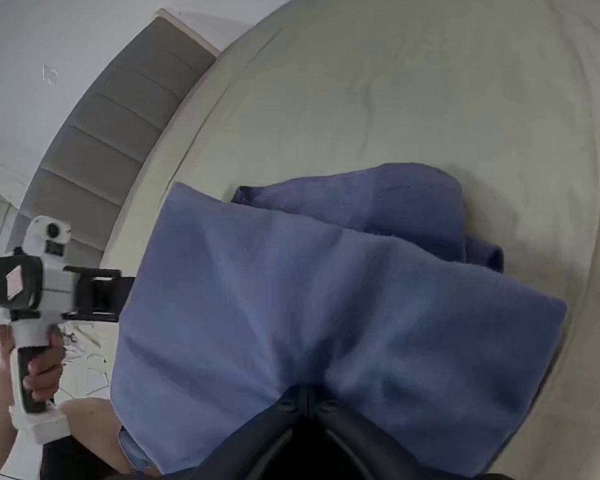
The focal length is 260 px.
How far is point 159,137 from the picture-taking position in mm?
836

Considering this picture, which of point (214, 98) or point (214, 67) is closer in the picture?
point (214, 98)

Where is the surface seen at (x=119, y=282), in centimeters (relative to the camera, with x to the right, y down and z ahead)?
(-17.9, 3.5, 22.0)

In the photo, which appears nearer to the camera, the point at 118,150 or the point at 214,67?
the point at 118,150

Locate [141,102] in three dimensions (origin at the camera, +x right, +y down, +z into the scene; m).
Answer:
(-0.573, -0.525, 0.787)

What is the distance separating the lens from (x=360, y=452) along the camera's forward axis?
0.055 meters

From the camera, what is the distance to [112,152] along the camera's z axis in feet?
2.405

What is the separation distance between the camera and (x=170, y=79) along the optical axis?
854 millimetres

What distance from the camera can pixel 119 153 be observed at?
29.61 inches

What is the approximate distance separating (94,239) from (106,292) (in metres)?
0.694

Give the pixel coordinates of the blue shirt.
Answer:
[326,320]

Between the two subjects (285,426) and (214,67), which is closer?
(285,426)

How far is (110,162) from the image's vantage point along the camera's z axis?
731mm

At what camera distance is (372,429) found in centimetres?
6.4

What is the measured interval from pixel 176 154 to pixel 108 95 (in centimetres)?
60.8

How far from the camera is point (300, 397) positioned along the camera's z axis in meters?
0.088

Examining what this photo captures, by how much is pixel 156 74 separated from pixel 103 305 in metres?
1.006

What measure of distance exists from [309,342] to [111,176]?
0.939m
